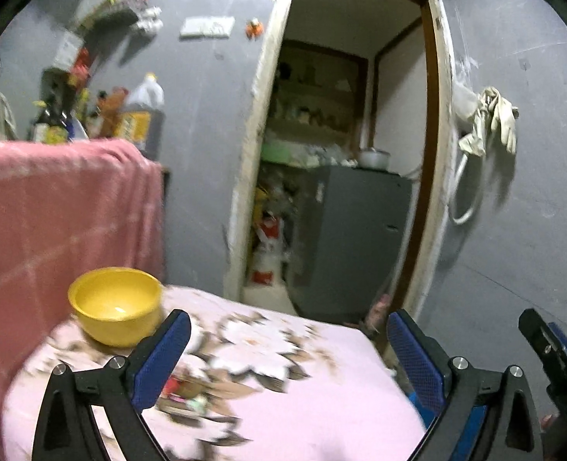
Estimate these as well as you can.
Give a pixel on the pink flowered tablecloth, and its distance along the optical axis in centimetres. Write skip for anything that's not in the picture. (304, 420), 18 centimetres
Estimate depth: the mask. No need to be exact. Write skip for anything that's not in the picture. skip
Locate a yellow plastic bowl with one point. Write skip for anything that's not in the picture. (117, 304)
